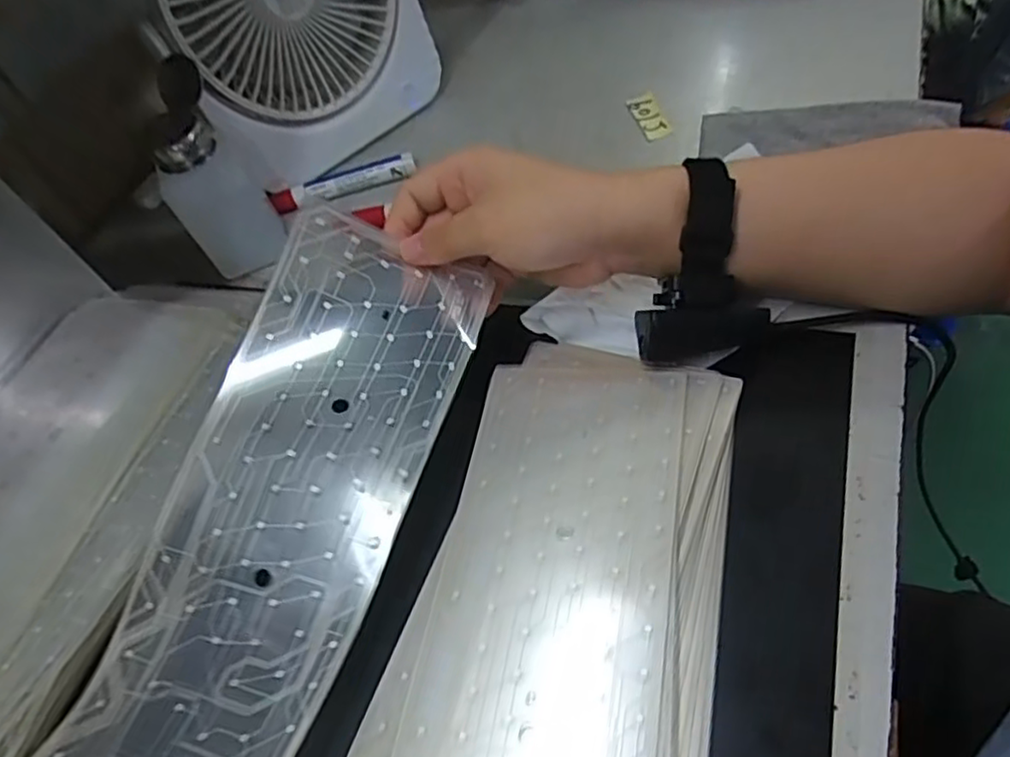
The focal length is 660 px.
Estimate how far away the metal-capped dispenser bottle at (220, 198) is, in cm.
45.5
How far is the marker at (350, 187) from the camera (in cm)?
50.6
